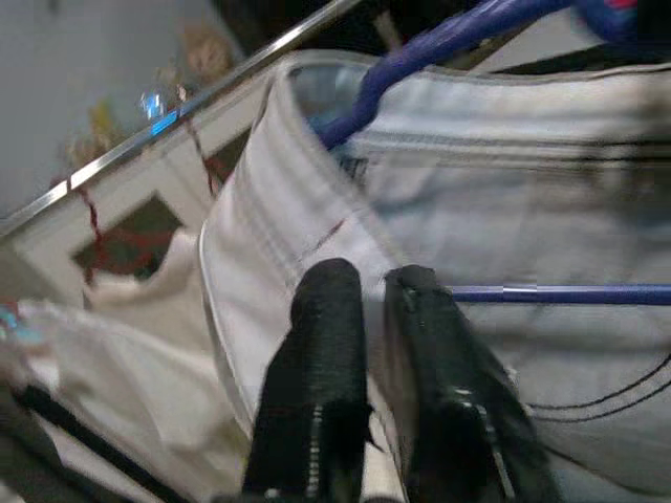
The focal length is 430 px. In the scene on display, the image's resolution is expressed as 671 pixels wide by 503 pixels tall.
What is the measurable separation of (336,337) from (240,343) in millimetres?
83

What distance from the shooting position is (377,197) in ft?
0.469

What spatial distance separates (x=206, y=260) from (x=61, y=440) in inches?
22.37

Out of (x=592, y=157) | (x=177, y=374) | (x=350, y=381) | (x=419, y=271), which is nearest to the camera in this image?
(x=350, y=381)

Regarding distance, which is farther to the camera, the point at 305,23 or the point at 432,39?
the point at 305,23

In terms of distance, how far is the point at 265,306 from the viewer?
0.135 m

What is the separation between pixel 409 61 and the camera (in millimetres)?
107

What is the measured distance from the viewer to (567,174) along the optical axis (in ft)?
0.417

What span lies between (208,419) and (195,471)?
0.428 ft

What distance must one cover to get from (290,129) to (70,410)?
57.5 centimetres

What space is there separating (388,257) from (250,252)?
0.054m

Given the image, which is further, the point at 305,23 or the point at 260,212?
the point at 305,23

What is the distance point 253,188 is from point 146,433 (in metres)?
0.534

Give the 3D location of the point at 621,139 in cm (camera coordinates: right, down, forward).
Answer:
(7.9, -3.3, 11.9)

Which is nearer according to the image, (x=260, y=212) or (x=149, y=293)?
(x=260, y=212)

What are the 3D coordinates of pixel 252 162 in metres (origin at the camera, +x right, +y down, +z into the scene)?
(-0.028, -0.030, 0.137)

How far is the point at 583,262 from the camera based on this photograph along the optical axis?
12.5 centimetres

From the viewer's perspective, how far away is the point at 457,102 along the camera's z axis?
0.135 m

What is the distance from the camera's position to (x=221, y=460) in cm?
54.7

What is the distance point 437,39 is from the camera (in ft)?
0.342

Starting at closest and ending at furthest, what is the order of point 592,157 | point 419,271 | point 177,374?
point 419,271 < point 592,157 < point 177,374

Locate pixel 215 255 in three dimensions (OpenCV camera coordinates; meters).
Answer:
(-0.045, 0.000, 0.155)

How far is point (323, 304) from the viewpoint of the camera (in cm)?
7.6
